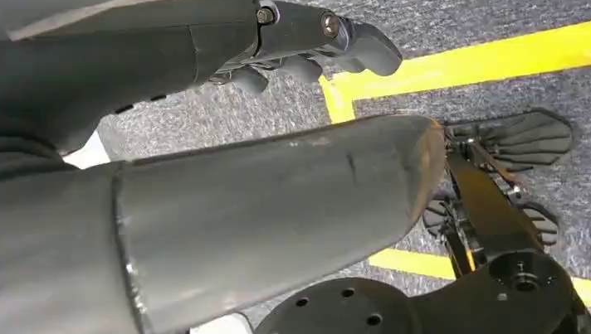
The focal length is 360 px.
What distance is the spot at pixel (577, 172) from the camera at? Roughly is fine.
Answer:
461 mm.
What distance is the spot at pixel (471, 312) from the camera at? Roughly is fine.
Answer:
222 mm.
What distance is the spot at pixel (484, 226) from the camera at? Roughly is fine.
Answer:
312 mm.
What distance is the spot at pixel (499, 213) from the camera at? Roughly is fine.
Answer:
323 mm.
